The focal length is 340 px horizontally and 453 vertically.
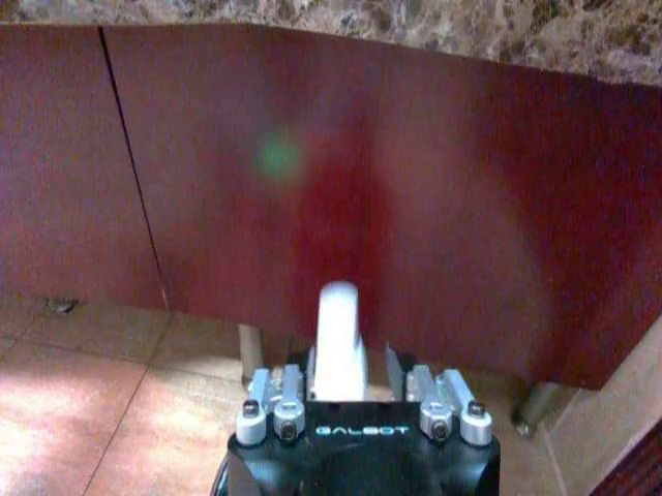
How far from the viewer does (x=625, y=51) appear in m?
0.297

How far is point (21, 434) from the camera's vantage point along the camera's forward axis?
0.645 meters

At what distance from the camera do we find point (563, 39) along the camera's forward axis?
0.978 ft

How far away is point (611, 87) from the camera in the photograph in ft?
1.024

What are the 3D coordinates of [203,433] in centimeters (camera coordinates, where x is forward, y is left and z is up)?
(67.2, 26.3, -27.0)

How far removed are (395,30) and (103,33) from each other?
0.308 m

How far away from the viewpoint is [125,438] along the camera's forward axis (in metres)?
0.657

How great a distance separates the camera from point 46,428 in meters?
0.657

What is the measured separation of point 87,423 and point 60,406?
2.76 inches

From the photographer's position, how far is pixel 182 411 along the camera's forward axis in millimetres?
696

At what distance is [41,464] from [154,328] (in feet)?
0.900

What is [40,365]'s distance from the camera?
0.736 metres

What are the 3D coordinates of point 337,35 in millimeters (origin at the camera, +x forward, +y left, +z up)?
(320, -3, 156)

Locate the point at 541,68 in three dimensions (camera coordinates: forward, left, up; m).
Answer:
(0.311, -0.193, 0.130)

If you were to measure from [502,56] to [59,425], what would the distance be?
876mm

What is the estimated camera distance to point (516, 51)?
1.005 feet
